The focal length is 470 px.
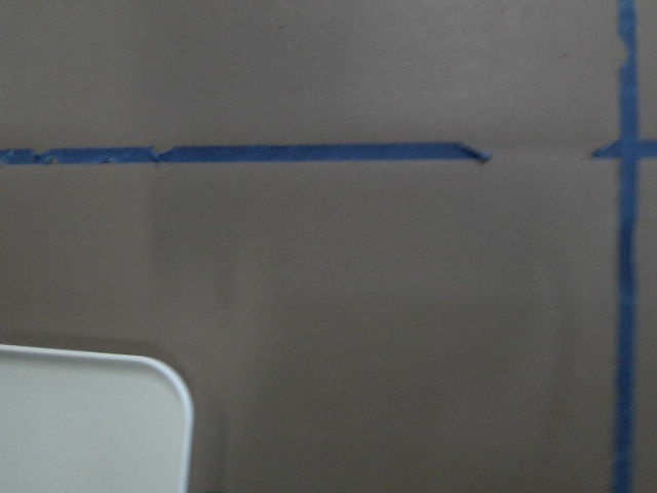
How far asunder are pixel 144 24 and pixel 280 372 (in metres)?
0.226

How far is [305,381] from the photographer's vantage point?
0.871 feet

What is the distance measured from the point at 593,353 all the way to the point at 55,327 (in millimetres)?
305

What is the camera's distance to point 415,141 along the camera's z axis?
0.267 m

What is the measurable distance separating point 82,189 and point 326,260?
157 millimetres

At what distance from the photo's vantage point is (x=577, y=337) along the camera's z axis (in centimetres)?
24.9

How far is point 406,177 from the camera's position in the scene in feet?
0.873

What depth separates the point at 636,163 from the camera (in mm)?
252

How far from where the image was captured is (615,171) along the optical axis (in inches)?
9.95

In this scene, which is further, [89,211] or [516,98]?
[89,211]

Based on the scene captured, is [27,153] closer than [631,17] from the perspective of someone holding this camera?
No

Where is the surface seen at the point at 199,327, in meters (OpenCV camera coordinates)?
(-0.075, 0.048, 0.274)

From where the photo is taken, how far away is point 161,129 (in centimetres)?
28.6

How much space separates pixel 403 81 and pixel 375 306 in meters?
0.128

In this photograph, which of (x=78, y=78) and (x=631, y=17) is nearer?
(x=631, y=17)

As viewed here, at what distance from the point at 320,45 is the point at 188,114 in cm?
8.8

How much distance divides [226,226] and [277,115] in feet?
0.234

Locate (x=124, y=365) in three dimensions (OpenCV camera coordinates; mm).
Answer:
(-119, 70, 275)

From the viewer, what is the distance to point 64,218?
0.951ft

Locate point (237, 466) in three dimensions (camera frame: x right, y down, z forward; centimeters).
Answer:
(-5.2, 12.5, 26.6)

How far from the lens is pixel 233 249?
0.904 feet
